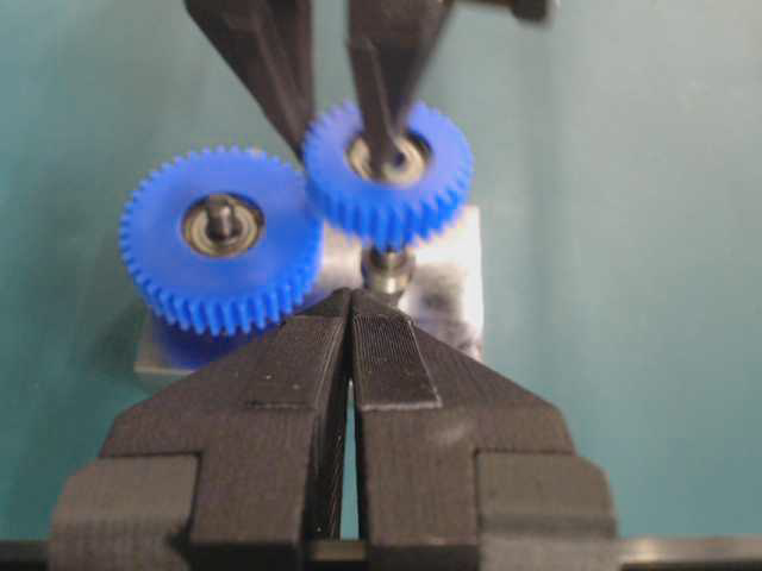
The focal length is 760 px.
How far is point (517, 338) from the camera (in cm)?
33.9
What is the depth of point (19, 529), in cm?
28.9
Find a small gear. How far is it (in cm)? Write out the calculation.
Position in the image: (229, 286)
Edges: (120, 241), (320, 241)
Apparent span = 320 - 120 = 200 px
Physical span ≈ 7.5 cm
Distance from the camera = focal length * physical span / apparent span = 760 * 7.5 / 200 = 28.5 cm
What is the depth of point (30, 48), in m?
0.431
